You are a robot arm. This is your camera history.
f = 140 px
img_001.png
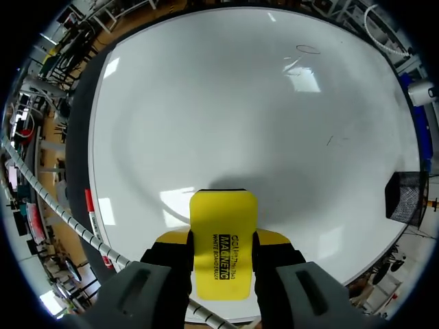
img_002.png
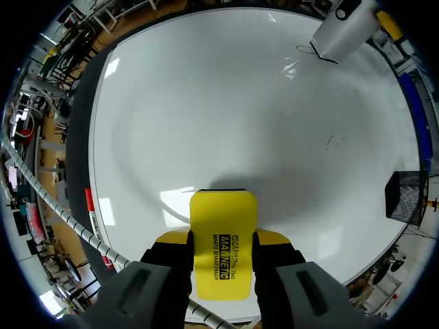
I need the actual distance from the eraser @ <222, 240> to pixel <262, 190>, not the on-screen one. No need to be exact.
7 centimetres
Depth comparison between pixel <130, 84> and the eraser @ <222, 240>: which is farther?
pixel <130, 84>
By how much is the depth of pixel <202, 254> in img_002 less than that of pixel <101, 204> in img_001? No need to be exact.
6 centimetres
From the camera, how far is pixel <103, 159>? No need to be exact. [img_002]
16 centimetres
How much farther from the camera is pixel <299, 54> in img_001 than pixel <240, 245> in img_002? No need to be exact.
5 centimetres
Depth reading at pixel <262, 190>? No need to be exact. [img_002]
14 centimetres
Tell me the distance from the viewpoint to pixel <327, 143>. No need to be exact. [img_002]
14 centimetres
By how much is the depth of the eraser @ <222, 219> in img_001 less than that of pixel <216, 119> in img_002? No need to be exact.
5 centimetres
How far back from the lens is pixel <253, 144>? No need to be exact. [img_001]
14 centimetres
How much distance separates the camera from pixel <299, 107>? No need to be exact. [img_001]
14 centimetres
